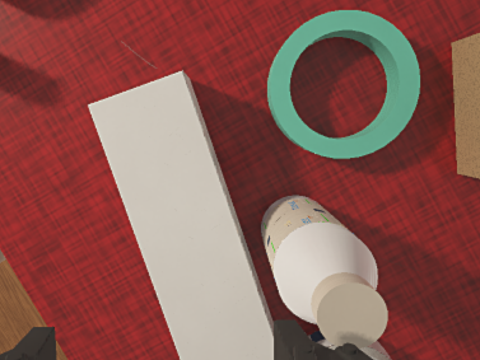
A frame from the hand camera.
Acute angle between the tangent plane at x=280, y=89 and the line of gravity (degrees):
90
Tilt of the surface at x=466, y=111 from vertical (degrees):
0
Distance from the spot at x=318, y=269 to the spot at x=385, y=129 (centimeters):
14.2
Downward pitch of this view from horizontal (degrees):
82
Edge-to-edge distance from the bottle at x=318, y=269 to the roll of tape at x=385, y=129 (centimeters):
3.4
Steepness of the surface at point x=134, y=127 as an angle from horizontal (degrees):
0
